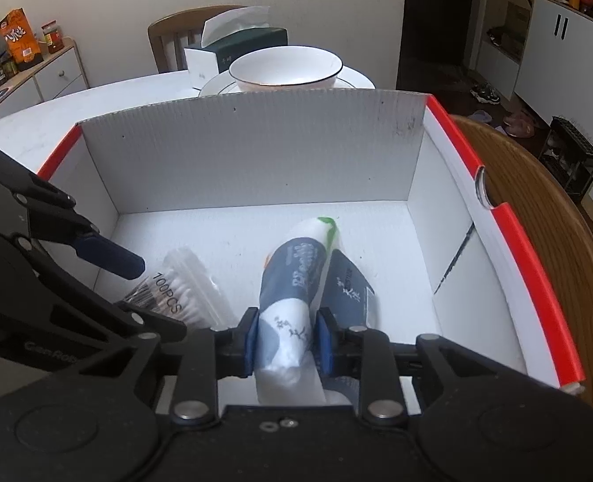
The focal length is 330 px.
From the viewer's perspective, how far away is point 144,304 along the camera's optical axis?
0.199m

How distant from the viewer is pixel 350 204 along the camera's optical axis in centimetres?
28.7

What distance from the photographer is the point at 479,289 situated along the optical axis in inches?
6.23

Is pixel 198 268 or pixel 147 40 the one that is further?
pixel 147 40

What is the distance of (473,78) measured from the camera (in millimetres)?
2261

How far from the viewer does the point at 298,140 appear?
0.240 meters

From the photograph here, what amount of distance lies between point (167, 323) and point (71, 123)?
50.0 centimetres

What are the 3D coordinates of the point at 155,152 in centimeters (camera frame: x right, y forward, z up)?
(-11.2, 24.1, 7.0)

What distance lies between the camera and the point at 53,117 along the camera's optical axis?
0.481 metres

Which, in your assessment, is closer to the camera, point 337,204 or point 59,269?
point 59,269

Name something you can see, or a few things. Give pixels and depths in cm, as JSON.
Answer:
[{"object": "tissue pack", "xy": [293, 298], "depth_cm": 12.4}]

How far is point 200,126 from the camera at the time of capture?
0.227m

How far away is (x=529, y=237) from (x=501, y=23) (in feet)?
8.539

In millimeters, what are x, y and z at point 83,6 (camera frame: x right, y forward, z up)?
(-819, 829, 909)

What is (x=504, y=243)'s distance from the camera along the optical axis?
132mm

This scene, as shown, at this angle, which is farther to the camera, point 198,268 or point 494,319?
point 198,268

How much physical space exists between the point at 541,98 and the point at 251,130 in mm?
2249

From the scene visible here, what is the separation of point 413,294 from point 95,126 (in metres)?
0.276
